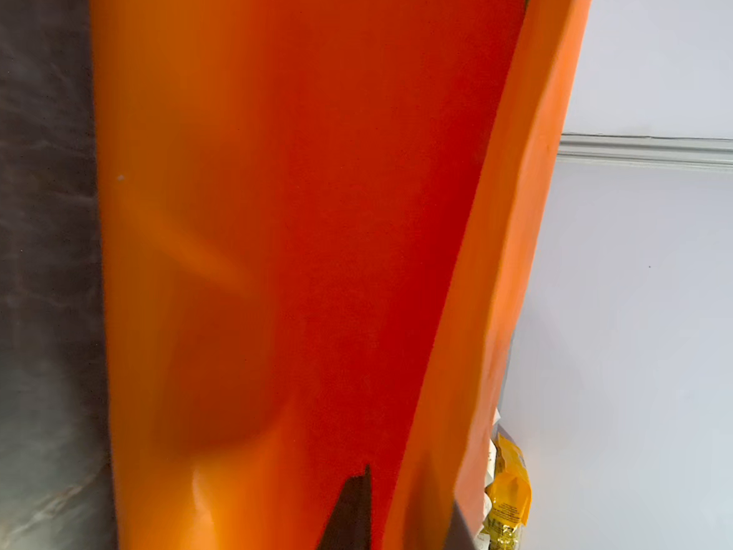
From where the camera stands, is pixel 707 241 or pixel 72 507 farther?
pixel 707 241

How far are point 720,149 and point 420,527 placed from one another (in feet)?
2.676

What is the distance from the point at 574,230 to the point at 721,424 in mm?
352

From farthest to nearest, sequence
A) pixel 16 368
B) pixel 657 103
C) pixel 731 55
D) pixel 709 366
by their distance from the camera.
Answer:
pixel 709 366
pixel 657 103
pixel 731 55
pixel 16 368

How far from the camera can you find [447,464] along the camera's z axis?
0.247ft

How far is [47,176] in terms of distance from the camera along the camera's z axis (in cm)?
8.7

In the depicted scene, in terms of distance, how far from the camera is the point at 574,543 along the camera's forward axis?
2.299ft

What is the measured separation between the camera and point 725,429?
624mm

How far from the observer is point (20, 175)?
8.4 centimetres

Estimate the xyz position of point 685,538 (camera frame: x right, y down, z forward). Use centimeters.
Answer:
(49.0, 37.6, 63.6)

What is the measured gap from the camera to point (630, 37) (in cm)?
47.0

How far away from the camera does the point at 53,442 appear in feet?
0.322

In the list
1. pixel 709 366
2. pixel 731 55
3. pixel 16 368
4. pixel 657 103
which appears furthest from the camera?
pixel 709 366

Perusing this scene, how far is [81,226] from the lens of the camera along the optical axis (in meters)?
0.094

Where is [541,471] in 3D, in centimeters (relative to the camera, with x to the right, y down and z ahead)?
(30.6, 31.6, 73.1)

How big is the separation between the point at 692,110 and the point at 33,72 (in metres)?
0.750

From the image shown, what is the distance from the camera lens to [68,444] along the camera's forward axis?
10.1 cm

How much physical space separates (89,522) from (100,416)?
25 millimetres

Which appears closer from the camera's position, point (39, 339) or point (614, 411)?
point (39, 339)

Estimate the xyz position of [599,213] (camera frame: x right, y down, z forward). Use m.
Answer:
(0.409, -0.102, 0.716)

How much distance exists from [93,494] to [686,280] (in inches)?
31.58

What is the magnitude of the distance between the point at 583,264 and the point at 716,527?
41.2 cm

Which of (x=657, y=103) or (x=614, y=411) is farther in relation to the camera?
(x=614, y=411)
